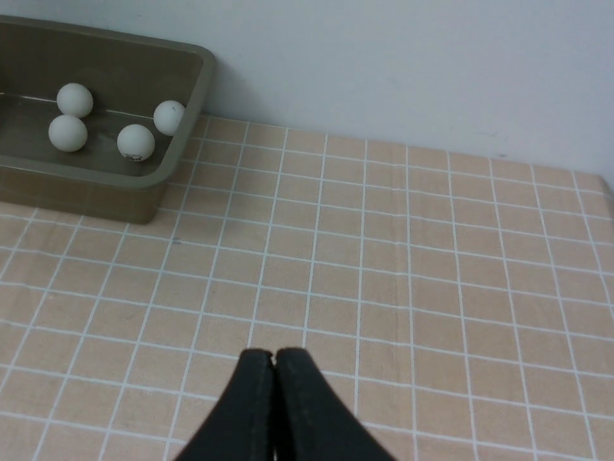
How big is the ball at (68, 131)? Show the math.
Actual size ~ 3.9 cm
Edges: (62, 150), (73, 116)
Size in pixels = sqrt((73 - 62)**2 + (150 - 116)**2) = 36 px
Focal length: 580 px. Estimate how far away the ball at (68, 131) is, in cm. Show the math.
Distance from the camera = focal length * actual size / size in pixels = 580 * 3.9 / 36 = 62.8 cm
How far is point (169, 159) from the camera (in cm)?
52.2
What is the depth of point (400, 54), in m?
0.605
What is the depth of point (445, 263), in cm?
57.7
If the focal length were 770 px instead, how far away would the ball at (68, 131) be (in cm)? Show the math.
Distance from the camera = focal length * actual size / size in pixels = 770 * 3.9 / 36 = 83.4 cm
